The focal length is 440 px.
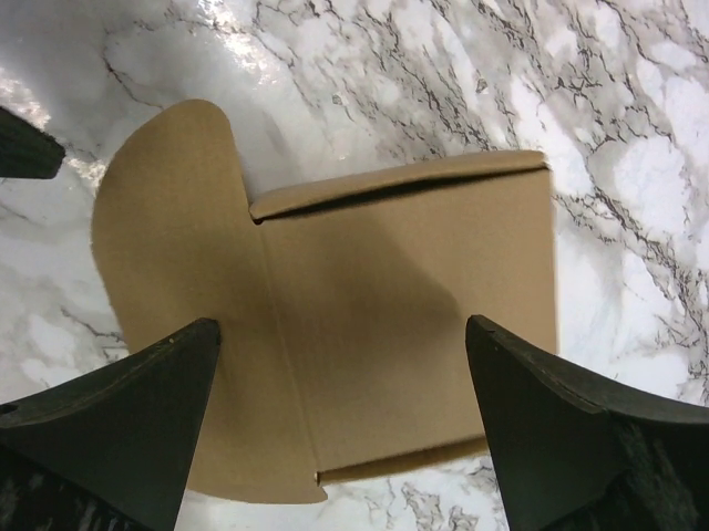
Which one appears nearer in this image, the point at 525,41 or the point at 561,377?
the point at 561,377

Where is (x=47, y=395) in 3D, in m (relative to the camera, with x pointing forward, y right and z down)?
(0.083, -0.060, 0.025)

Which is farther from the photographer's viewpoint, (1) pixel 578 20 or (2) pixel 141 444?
(1) pixel 578 20

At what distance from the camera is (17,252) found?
7.11 inches

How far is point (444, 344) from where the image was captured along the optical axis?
16.2 centimetres

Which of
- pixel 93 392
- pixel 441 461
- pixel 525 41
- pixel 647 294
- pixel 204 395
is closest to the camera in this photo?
pixel 93 392

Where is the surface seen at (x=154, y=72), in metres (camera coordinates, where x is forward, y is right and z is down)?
(0.175, -0.082, -0.079)

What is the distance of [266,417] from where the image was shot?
162 mm

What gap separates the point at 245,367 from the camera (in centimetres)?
15.6

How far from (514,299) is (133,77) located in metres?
0.173

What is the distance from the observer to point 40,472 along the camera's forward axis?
0.066 m

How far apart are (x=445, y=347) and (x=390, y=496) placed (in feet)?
0.475

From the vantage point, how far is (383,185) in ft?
0.472

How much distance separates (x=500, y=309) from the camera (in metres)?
0.160

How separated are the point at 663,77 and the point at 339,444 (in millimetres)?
245

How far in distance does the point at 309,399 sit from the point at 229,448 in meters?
0.037

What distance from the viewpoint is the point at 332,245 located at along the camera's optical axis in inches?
5.78
